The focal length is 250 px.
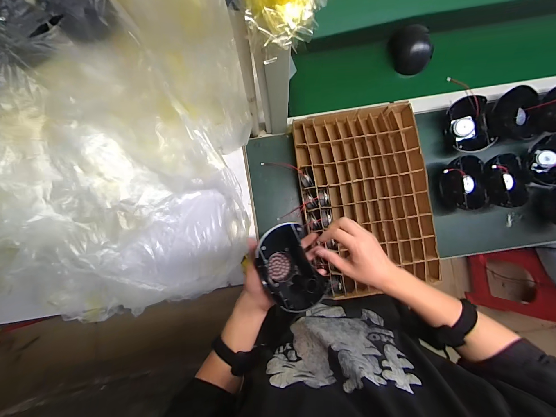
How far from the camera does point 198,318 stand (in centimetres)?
162.6

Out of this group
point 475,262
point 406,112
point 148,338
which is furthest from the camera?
point 148,338

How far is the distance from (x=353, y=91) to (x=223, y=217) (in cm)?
55.7

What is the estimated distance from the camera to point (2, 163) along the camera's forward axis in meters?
0.456

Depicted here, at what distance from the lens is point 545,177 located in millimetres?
610

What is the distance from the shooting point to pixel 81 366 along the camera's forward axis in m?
1.374

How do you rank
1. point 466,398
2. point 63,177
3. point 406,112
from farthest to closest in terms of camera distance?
point 406,112
point 63,177
point 466,398

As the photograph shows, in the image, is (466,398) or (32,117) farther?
(32,117)

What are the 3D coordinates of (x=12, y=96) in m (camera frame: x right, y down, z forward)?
(-0.488, -0.206, 0.461)

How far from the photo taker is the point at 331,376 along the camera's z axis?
318 millimetres

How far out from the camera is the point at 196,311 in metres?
1.641

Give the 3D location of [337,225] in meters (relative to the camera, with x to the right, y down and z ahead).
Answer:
(0.099, 0.028, 0.419)

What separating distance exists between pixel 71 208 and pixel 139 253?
7.20 inches

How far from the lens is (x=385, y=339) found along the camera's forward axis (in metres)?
0.364

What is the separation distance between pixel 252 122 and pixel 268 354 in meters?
0.490

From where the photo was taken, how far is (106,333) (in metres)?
1.447

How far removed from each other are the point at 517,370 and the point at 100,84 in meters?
0.831

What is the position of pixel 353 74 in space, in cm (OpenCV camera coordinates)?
(22.9, -40.7, 76.2)

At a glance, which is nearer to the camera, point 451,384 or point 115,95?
point 451,384

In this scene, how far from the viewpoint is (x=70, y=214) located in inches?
20.76

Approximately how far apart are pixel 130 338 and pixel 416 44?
75.72 inches

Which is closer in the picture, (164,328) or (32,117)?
(32,117)

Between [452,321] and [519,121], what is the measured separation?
597mm
